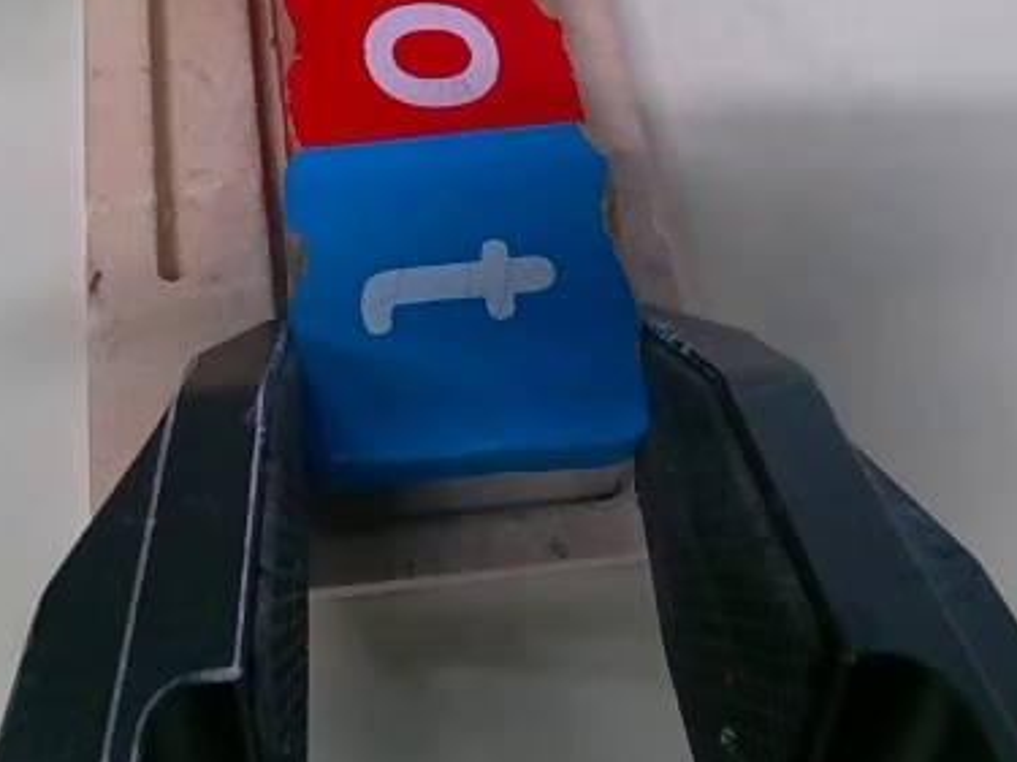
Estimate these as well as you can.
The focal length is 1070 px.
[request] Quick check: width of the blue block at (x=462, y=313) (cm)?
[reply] 3.0 centimetres.
